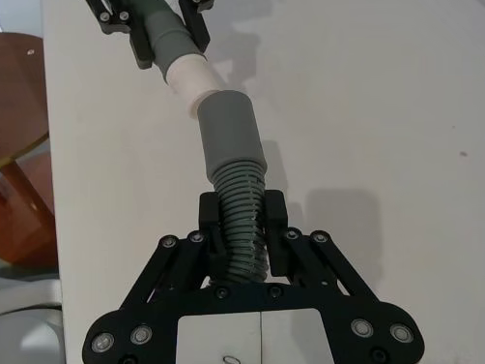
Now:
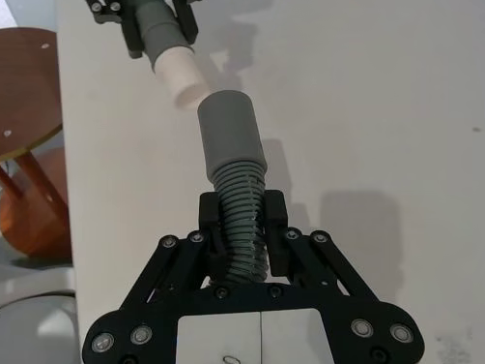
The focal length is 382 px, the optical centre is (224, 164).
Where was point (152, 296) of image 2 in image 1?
on the gripper
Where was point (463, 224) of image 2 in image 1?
[455, 244]
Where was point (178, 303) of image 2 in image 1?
on the gripper
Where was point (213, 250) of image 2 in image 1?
on the gripper
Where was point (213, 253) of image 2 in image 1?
on the gripper
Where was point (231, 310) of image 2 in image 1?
on the gripper
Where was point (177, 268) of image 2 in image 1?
on the gripper
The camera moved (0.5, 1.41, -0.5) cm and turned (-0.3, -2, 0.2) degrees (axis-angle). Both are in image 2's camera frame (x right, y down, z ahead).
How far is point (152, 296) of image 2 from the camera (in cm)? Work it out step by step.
In image 1: it moves with the camera, so can't triangulate
Estimated depth ≈ 13.8 cm
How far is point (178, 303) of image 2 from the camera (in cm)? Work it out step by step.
In image 1: it moves with the camera, so can't triangulate
Estimated depth ≈ 12.3 cm
